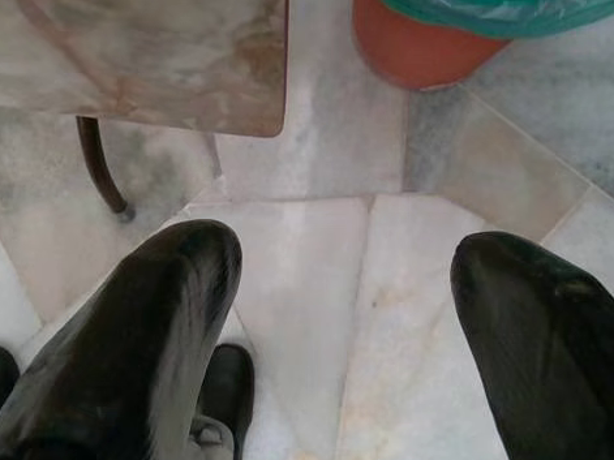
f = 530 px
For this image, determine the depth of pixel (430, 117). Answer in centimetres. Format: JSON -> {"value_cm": 70.0}
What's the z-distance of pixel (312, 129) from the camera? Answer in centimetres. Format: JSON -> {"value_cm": 69.5}
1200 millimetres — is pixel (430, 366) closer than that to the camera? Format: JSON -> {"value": true}
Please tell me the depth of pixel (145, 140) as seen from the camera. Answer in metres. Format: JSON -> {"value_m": 0.684}
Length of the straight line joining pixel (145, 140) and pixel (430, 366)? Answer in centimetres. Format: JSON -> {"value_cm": 46.7}
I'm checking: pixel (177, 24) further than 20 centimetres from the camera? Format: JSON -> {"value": true}
